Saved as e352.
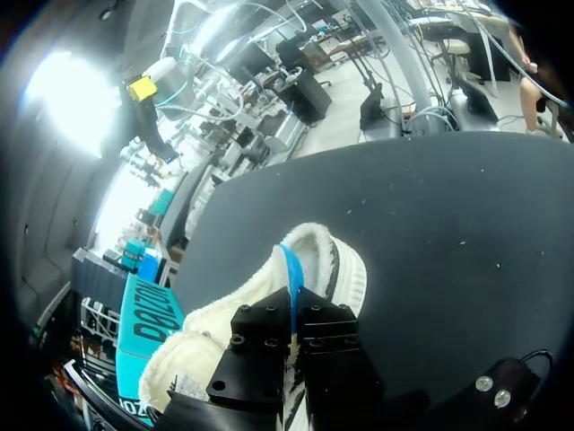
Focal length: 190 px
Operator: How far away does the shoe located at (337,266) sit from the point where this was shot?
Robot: 0.12 metres
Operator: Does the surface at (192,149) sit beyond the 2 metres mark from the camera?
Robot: yes
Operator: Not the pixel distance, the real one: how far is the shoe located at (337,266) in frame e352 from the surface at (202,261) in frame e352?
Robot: 0.38 metres
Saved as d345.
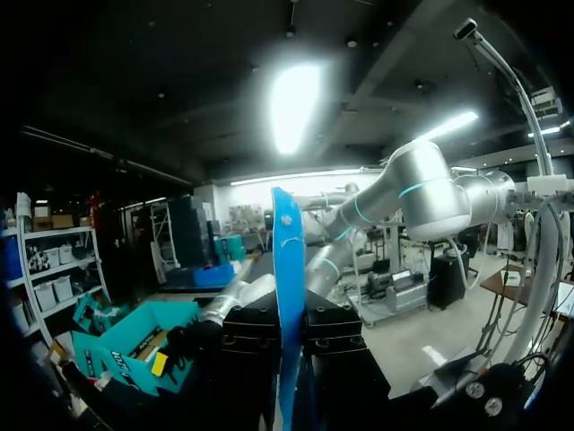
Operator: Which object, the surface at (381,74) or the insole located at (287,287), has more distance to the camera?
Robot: the surface at (381,74)
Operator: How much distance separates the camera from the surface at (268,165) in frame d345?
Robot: 5.60 metres
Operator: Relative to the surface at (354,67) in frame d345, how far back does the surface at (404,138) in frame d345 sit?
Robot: 2.18 metres
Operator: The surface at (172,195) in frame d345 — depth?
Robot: 4.92 metres
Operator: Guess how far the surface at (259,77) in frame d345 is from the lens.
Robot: 2.12 metres
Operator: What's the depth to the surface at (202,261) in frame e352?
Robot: 0.40 metres
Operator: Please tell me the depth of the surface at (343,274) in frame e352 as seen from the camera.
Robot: 0.12 metres
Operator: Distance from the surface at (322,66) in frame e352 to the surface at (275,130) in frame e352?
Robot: 2.66 metres
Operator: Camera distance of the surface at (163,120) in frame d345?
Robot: 2.41 metres
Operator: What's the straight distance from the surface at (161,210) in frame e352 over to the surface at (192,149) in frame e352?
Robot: 1.74 metres
